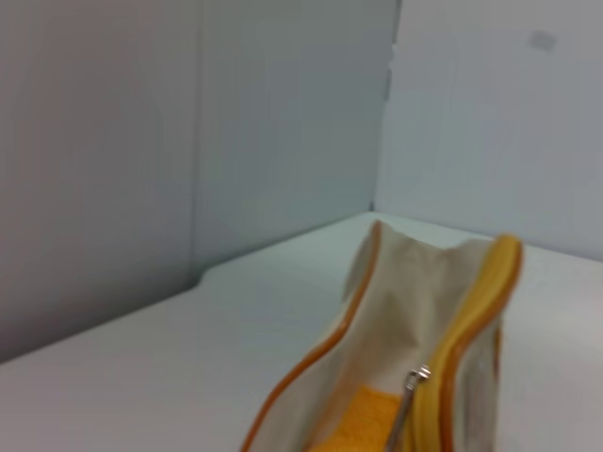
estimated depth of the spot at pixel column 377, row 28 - 31.0 in
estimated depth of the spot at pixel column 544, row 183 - 29.9 in
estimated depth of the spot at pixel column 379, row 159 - 34.4 in
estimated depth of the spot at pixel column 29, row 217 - 15.8 in
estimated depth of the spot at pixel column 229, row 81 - 21.7 in
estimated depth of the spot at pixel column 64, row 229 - 16.8 in
